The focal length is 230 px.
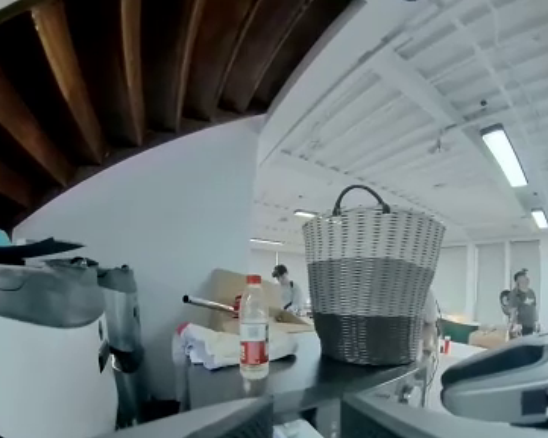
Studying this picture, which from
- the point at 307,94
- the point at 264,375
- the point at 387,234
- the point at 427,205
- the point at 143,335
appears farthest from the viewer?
the point at 427,205

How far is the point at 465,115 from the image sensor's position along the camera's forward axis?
1.654m

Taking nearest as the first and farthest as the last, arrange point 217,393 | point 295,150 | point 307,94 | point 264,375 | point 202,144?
point 217,393, point 264,375, point 307,94, point 202,144, point 295,150

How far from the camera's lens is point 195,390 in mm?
344

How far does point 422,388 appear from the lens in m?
0.390

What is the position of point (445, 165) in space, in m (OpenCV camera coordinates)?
(2.020, -0.757, 2.380)

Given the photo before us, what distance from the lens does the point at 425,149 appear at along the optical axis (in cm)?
223.2

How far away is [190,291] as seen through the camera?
5.281ft

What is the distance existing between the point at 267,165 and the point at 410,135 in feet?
5.321

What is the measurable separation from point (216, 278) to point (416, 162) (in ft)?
8.480

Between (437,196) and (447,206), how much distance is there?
518mm

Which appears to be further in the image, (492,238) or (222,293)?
(492,238)

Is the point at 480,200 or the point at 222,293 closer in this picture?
the point at 222,293

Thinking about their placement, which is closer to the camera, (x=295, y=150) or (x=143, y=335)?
(x=143, y=335)

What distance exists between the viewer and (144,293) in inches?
57.34

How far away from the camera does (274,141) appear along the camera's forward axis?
2231mm

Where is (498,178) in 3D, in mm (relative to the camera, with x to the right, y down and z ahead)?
(2490, -646, 1952)

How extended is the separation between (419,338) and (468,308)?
5.133 m

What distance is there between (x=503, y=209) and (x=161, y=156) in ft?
15.685

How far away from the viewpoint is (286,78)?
1727 mm

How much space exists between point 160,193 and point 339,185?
7.749 feet

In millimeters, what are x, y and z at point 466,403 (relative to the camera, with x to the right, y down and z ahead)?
(134, 121, 89)

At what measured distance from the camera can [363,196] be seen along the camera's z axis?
345.7 centimetres
